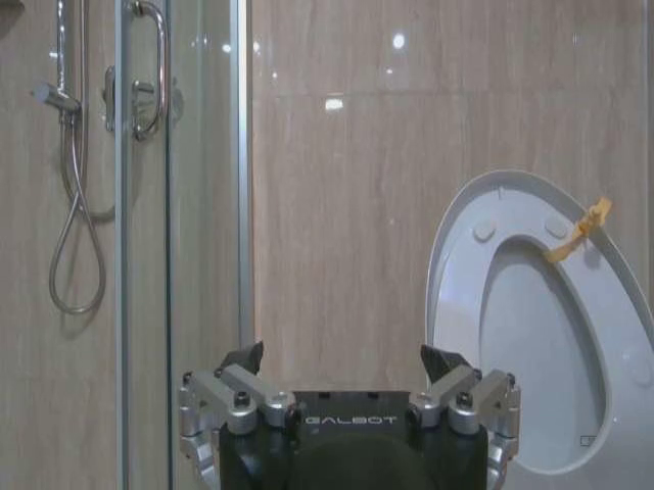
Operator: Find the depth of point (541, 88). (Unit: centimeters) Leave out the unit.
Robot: 91.0
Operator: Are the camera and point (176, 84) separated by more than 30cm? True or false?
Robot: True.
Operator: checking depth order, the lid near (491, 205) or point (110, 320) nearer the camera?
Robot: lid near (491, 205)
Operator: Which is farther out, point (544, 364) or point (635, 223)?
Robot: point (635, 223)
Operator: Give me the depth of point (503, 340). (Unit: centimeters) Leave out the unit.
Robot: 63.5
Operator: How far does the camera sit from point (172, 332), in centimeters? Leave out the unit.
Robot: 57.8
